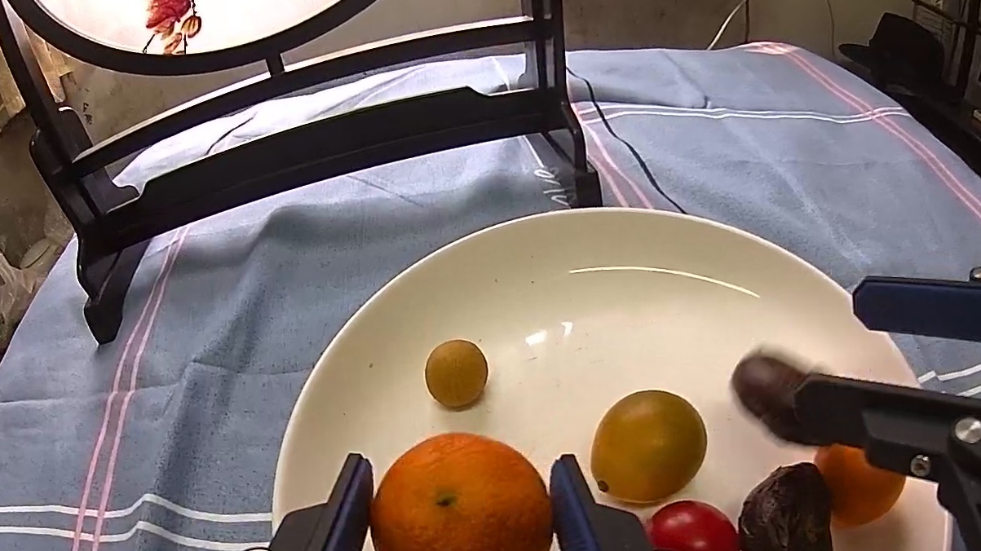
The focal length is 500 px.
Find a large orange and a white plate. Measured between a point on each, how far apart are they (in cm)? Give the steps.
Large orange: pixel (459, 509), depth ≈ 10.1 cm
White plate: pixel (581, 306), depth ≈ 22.9 cm
Difference across the image ≈ 7.7 cm
Depth difference = 22.9 - 10.1 = 12.8 cm
Distance = sqrt(difference across the image^2 + depth difference^2) = sqrt(7.7^2 + 12.8^2) = 14.9 cm
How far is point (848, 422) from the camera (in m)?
0.092
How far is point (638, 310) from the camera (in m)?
0.223
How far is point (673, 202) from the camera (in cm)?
29.2
